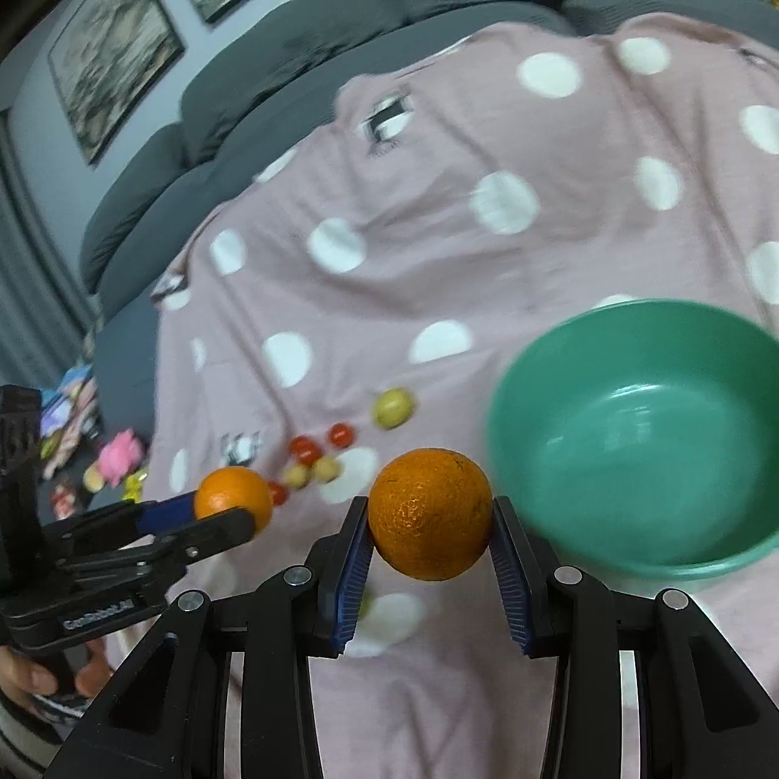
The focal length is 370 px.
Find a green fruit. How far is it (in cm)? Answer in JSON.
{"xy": [395, 407], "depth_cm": 37.3}
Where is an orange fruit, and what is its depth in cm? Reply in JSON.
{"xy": [428, 501], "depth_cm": 9.7}
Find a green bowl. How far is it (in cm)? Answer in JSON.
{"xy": [658, 436], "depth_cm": 23.7}
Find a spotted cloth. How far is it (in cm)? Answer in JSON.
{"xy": [539, 177], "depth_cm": 33.1}
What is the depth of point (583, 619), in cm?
6.3
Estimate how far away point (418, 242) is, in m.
0.39
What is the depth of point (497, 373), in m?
0.33
